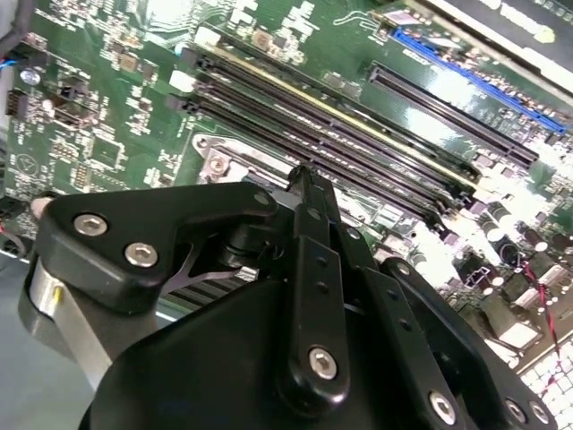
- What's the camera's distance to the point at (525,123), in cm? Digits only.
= 16.8
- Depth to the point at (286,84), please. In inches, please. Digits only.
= 5.3
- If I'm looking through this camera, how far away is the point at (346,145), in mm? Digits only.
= 178
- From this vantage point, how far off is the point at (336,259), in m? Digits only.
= 0.099
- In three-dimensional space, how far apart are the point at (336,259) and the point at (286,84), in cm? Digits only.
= 7.3
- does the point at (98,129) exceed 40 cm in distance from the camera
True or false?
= False.
